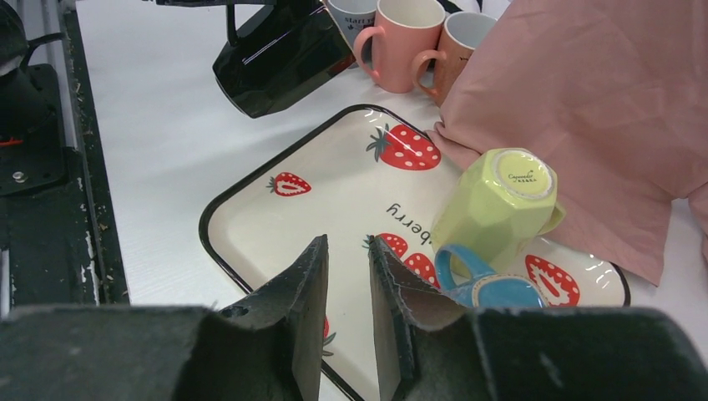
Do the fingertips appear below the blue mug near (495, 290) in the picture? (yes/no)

no

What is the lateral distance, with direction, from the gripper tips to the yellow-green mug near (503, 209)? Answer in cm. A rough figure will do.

11 right

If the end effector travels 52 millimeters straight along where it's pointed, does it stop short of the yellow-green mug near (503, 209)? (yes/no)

yes

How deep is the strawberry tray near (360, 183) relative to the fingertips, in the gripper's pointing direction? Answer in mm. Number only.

182

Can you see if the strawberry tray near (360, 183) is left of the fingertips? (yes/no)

no

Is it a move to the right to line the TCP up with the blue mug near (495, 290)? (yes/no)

yes

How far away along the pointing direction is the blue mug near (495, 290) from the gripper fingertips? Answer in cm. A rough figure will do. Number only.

2

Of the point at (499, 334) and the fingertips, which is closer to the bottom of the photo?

the point at (499, 334)

